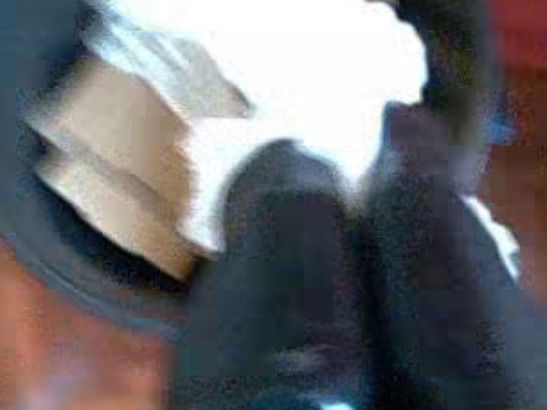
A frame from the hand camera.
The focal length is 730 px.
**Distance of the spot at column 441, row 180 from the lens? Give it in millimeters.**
Approximately 76 mm.

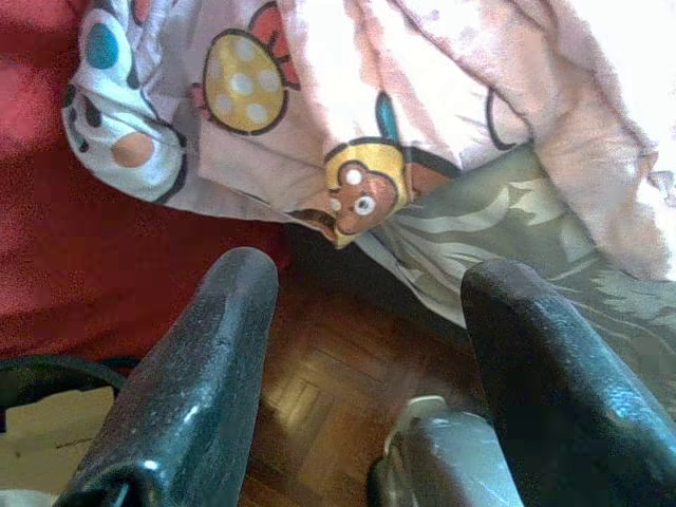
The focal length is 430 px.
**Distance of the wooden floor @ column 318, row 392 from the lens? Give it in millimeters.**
Approximately 635 mm.

